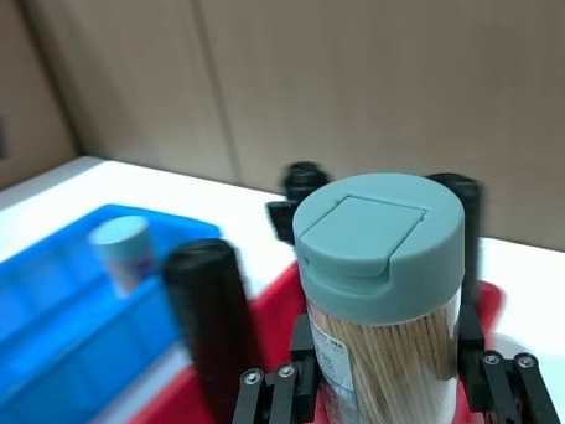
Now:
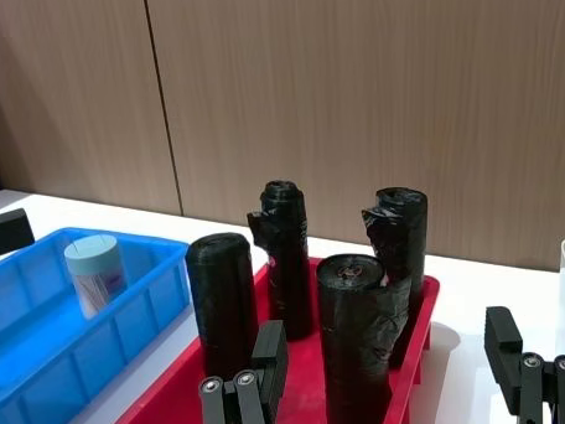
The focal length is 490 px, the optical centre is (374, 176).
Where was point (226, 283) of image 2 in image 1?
[209, 303]
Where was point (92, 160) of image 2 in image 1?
[153, 128]
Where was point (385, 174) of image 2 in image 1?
[452, 144]
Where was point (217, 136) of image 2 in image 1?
[267, 102]
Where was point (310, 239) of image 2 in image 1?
hidden
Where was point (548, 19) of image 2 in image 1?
out of view
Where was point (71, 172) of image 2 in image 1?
[137, 140]
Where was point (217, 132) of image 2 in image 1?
[266, 96]
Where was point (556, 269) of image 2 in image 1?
out of view
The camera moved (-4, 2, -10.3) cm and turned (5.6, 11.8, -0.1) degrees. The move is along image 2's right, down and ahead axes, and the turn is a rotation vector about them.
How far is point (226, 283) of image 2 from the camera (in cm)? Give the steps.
In image 1: (209, 303)
Lens distortion: small
Without the rotation = (209, 303) rotated by (-5.6, -11.8, 0.1) degrees = (78, 371)
Shift in x = 78 − 226 = -148 px
Pixels from centre = 78 − 374 = -296 px
Depth = (focal length × move right − pixels from centre × move ahead) / shift = (490 × (-4) − (-296) × (-10.3)) / (-148) = (-1960 − 3048.8) / (-148) = -5008.8 / (-148) = 33.8 cm
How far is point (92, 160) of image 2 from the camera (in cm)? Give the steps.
In image 1: (153, 128)
Lens distortion: small
Without the rotation = (153, 128) rotated by (-5.6, -11.8, 0.1) degrees = (19, 173)
Shift in x = 19 − 92 = -73 px
Pixels from centre = 19 − 374 = -355 px
Depth = (focal length × move right − pixels from centre × move ahead) / shift = (490 × (-4) − (-355) × (-10.3)) / (-73) = (-1960 − 3656.5) / (-73) = -5616.5 / (-73) = 76.9 cm
